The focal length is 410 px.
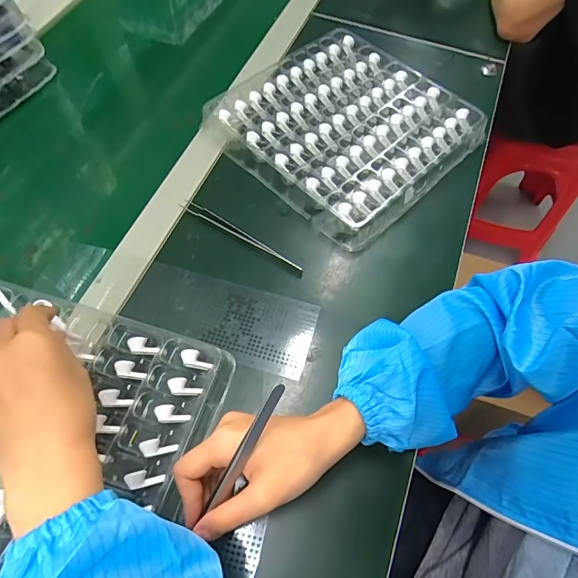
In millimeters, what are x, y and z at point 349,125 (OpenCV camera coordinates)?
(73, -196, 502)

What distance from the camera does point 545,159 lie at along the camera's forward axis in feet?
3.262

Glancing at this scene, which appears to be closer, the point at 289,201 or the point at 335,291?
the point at 335,291

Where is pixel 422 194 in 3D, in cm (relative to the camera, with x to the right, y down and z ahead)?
(15.5, -10.8, 47.3)

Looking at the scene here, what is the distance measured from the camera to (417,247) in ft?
1.444

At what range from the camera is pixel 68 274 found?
0.703 meters

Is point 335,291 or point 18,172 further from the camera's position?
point 18,172

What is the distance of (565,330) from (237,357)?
0.263m

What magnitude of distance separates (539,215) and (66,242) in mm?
1382

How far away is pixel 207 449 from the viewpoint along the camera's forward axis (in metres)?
0.271

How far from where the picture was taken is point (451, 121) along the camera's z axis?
1.599 feet

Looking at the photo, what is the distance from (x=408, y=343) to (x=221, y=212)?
25.3 centimetres

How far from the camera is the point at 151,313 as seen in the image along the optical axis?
39.4 cm

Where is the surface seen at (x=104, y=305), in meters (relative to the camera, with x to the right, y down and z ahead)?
(-0.177, 0.017, 0.400)

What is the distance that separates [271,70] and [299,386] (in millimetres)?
414

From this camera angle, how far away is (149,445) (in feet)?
1.026

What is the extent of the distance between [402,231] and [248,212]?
0.169 meters

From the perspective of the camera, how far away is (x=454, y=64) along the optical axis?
599 mm

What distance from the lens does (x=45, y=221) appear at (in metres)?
0.668

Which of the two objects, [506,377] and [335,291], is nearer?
[506,377]

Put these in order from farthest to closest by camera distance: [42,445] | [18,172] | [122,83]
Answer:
[122,83], [18,172], [42,445]

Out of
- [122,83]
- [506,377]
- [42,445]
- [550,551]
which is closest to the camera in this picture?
[42,445]

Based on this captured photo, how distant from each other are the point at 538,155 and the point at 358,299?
86.3 centimetres
